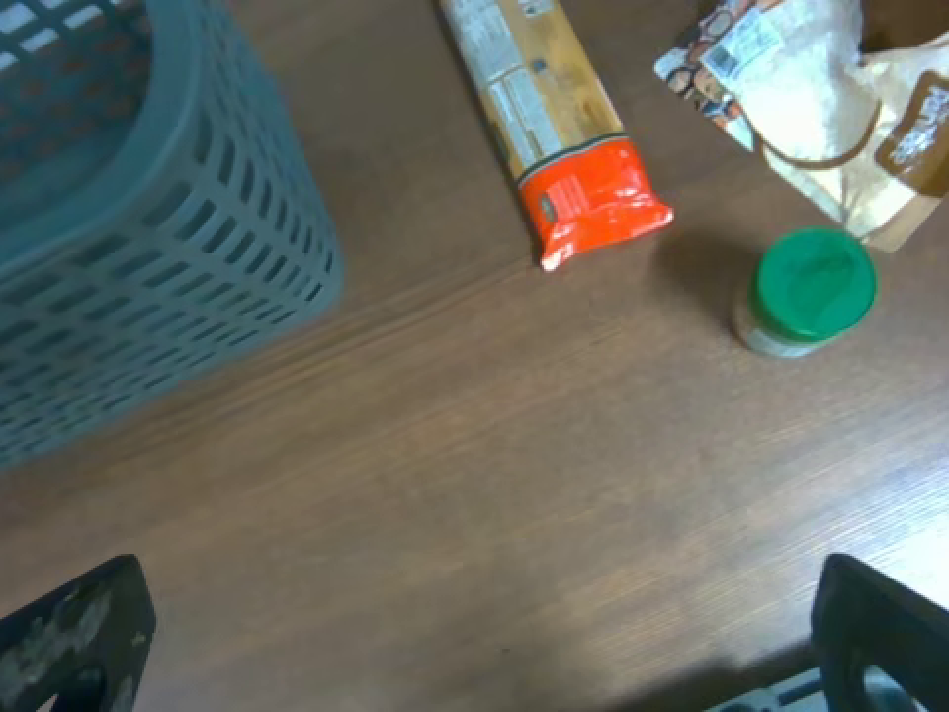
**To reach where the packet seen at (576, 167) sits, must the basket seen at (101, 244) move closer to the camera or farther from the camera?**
farther

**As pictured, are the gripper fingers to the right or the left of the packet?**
left

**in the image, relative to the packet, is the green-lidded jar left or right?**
right

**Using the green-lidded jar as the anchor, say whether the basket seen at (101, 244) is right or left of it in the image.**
left

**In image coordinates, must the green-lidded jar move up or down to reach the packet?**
up

